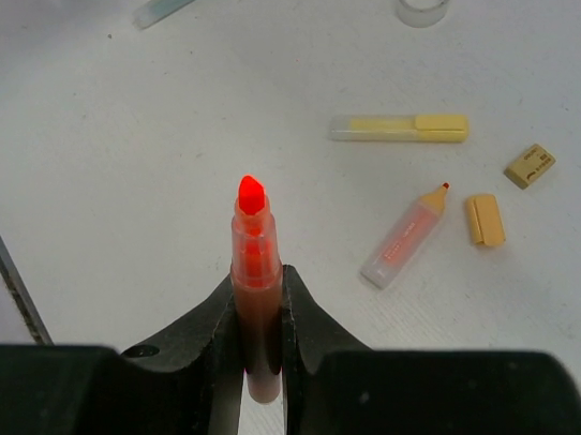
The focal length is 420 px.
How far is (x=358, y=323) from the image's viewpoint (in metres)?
0.331

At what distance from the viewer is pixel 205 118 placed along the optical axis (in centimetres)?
41.7

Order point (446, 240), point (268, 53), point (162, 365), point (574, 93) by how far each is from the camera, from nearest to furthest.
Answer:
point (162, 365)
point (446, 240)
point (574, 93)
point (268, 53)

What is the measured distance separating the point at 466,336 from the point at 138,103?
378 mm

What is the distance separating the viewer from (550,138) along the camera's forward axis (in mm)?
360

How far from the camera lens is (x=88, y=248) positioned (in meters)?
0.387

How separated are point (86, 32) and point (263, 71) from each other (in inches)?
8.86

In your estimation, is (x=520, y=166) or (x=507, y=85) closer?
(x=520, y=166)

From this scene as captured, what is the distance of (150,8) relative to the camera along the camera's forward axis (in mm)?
464

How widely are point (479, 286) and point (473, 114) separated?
0.510 ft

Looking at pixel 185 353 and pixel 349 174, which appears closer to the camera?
pixel 185 353

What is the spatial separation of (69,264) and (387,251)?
11.33 inches

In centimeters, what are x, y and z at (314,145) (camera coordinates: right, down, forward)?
(2.2, -6.6, 38.9)

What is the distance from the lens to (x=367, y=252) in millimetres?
349

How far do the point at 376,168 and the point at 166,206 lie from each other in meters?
0.195

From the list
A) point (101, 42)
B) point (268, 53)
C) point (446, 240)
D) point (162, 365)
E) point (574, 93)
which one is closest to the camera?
point (162, 365)

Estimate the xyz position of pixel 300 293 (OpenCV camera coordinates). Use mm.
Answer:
(3, 21, 114)

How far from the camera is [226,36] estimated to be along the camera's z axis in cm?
44.8

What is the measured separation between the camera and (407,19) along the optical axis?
414mm

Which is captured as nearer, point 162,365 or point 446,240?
point 162,365

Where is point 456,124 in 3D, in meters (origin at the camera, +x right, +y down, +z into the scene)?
(0.141, -0.079, 0.360)

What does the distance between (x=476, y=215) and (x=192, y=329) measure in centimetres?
29.8

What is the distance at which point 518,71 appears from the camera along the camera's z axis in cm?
38.5
